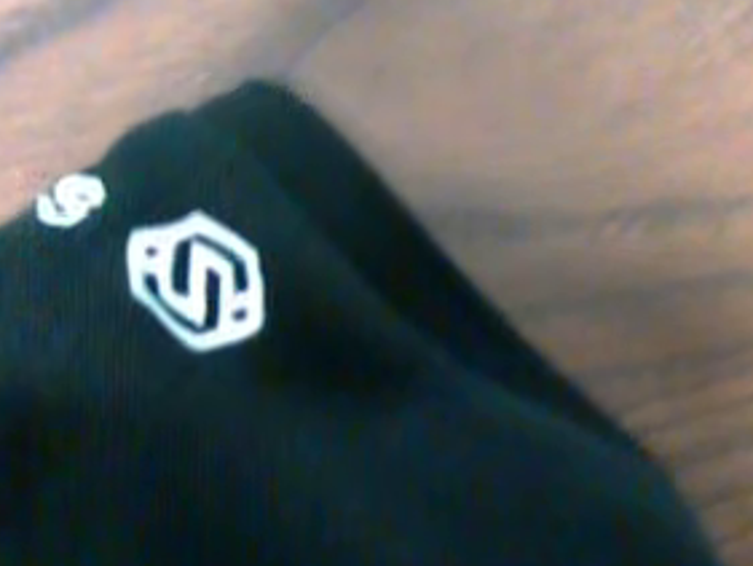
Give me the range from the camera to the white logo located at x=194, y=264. Around 12.9 cm.
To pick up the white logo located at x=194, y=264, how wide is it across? 1.9 cm, roughly.
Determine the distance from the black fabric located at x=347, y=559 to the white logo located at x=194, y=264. Approximately 4.9 cm.
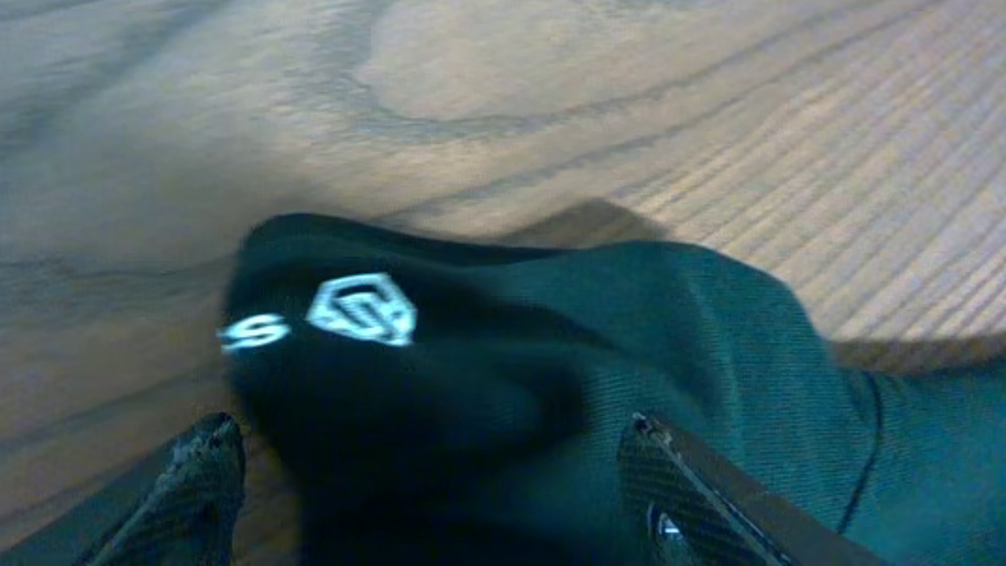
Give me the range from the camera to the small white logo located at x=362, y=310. Around 11.4 cm.
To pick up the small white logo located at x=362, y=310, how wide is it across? 1.2 cm, roughly.
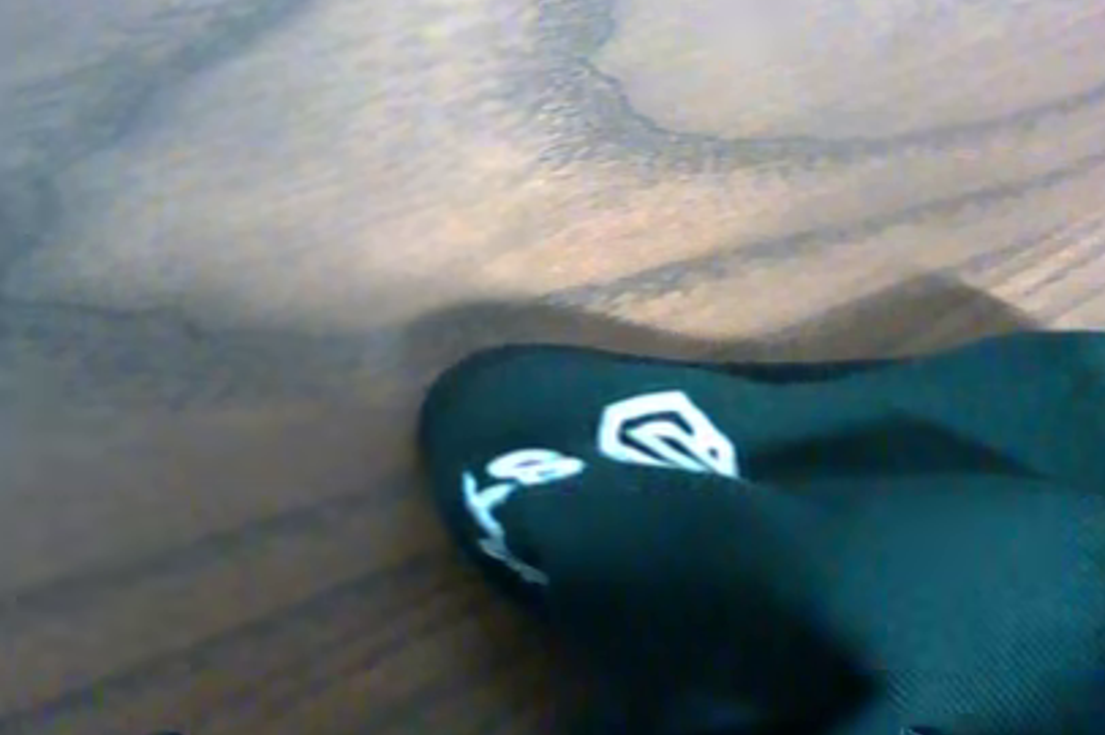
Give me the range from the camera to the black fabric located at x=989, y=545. Around 10.3 cm.
